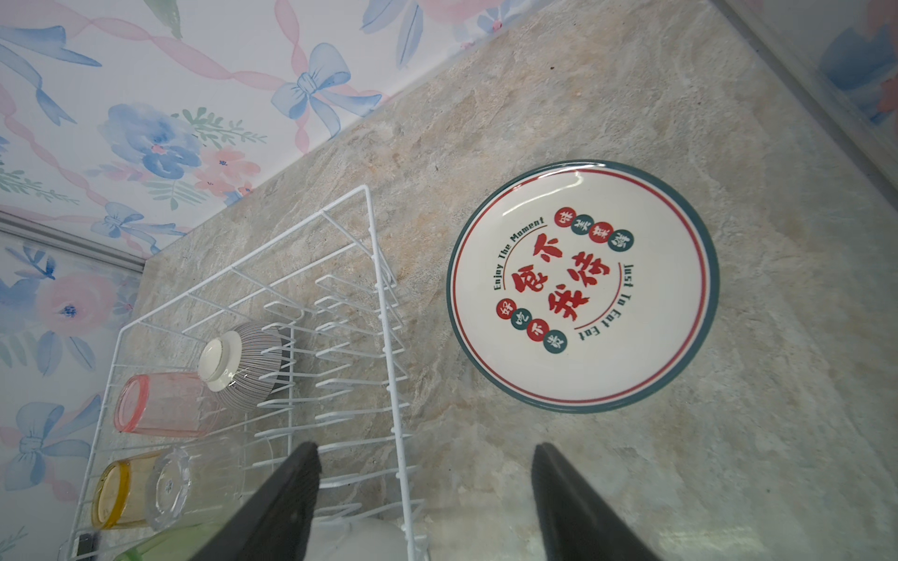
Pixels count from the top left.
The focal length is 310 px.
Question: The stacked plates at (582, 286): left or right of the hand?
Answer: right

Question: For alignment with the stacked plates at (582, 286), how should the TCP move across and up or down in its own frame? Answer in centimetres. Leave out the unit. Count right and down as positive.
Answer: (13.7, 3.8)

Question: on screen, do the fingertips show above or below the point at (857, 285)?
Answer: below

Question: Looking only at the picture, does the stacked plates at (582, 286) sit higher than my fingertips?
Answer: yes

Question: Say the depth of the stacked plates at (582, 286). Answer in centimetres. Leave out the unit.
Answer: 26.8

